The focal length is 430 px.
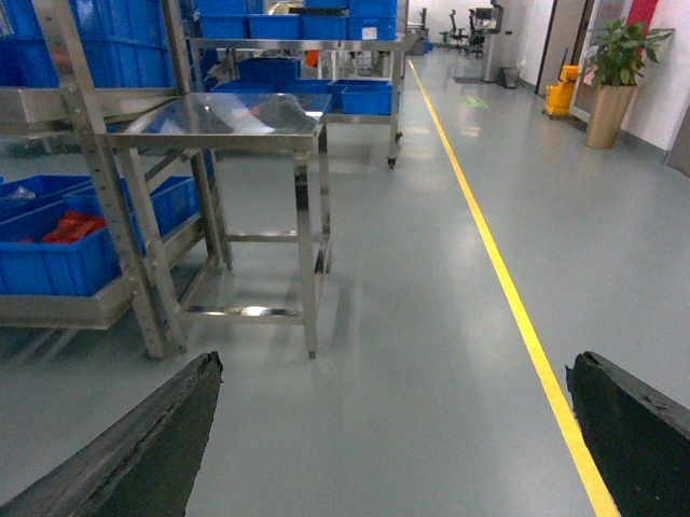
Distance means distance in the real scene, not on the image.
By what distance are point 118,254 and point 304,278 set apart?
54.8 cm

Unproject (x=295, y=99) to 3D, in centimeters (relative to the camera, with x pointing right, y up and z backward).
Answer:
(-20.3, 60.4, -154.8)

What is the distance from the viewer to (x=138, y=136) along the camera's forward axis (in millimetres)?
1110

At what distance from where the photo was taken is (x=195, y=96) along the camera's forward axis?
63.11 inches

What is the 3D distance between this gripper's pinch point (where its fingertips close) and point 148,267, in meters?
1.429

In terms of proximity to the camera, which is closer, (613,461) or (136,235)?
(613,461)

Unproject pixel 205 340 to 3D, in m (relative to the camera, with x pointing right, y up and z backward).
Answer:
(-0.545, -0.270, -1.604)

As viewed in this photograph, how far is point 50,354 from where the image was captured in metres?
1.536

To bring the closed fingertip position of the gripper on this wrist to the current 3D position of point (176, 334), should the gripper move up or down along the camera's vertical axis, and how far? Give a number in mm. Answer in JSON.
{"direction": "down", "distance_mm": 205}

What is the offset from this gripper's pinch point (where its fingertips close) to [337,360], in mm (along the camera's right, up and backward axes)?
(-61, -300, -1418)

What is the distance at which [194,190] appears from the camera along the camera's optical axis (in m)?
1.994

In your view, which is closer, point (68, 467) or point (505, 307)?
point (68, 467)

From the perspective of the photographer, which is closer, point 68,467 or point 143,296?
point 68,467

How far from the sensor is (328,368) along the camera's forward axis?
148.1 centimetres

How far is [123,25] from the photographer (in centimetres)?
135.2

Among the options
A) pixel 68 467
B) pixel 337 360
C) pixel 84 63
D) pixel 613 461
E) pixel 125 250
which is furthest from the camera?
pixel 337 360

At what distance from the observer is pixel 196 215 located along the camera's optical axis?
196.9cm

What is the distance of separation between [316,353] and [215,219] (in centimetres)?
77.1

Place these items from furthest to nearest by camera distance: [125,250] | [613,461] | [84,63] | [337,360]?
1. [337,360]
2. [125,250]
3. [84,63]
4. [613,461]

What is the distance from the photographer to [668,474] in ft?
0.244

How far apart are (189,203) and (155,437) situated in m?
2.032

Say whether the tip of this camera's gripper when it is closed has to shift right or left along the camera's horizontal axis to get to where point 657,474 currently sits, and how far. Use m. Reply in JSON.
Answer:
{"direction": "right", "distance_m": 0.045}

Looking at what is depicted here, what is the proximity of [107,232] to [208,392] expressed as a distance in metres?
1.407

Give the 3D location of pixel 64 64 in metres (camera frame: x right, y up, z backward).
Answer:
(-0.661, 0.469, -0.990)

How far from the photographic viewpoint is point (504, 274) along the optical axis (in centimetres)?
203.1

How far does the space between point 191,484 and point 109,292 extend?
1347mm

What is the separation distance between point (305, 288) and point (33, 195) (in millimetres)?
1372
